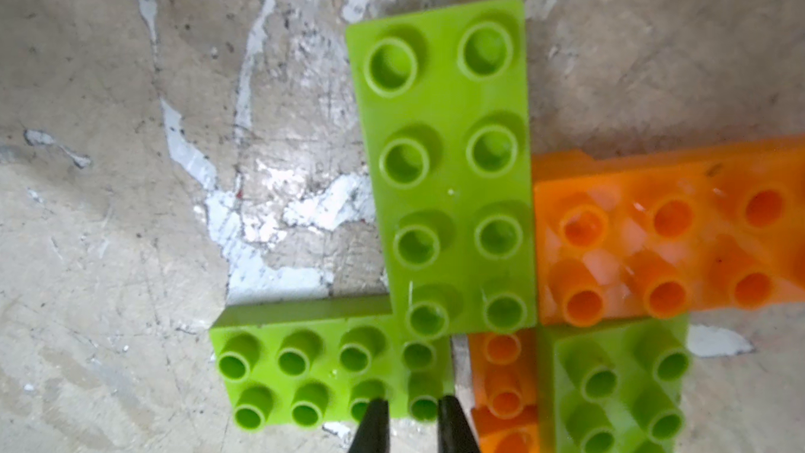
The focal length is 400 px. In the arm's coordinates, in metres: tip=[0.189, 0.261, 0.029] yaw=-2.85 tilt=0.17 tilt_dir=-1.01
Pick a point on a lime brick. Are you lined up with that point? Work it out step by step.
Lime brick: pixel (310, 362)
Going straight down, the gripper lands at: (413, 395)
Error right in the picture: about -0.027 m
Error up in the picture: about 0.008 m
Picture right, in the arm's axes = (cos(yaw), sin(yaw)) = (cos(-2.85), sin(-2.85)) = (-0.958, -0.287)
Picture up, in the arm's axes = (-sin(yaw), cos(yaw)) = (0.287, -0.958)
Move = error right * picture right + error up * picture up = -0.027 * (-0.958, -0.287) + 0.008 * (0.287, -0.958) = (0.028, 0.000) m
New position = tip + move = (0.189, 0.261) + (0.028, 0.000) = (0.217, 0.261) m
Distance to move = sqrt(0.028^2 + 0.000^2) = 0.028 m
Lined up (within 0.02 m)? 0.028 >= 0.02, so no
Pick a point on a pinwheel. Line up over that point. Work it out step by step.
Pinwheel: pixel (459, 159)
Going straight down, the gripper lands at: (413, 395)
Error right in the picture: about 0.008 m
Error up in the picture: about 0.059 m
Picture right, in the arm's axes = (cos(yaw), sin(yaw)) = (cos(-2.85), sin(-2.85)) = (-0.958, -0.287)
Picture up, in the arm's axes = (-sin(yaw), cos(yaw)) = (0.287, -0.958)
Move = error right * picture right + error up * picture up = 0.008 * (-0.958, -0.287) + 0.059 * (0.287, -0.958) = (0.009, -0.059) m
New position = tip + move = (0.189, 0.261) + (0.009, -0.059) = (0.198, 0.202) m
Distance to move = sqrt(0.009^2 + (-0.059)^2) = 0.060 m
Lined up to begin with (within 0.02 m)? 0.060 >= 0.02, so no
